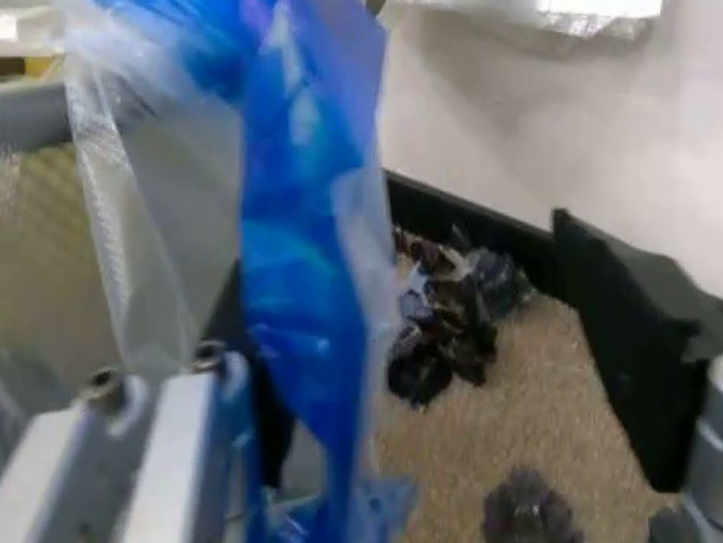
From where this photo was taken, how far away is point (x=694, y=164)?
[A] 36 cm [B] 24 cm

A

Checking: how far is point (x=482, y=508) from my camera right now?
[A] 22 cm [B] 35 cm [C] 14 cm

B

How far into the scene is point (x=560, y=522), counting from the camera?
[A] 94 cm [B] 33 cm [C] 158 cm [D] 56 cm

B

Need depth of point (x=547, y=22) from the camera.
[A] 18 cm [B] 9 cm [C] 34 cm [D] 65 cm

C

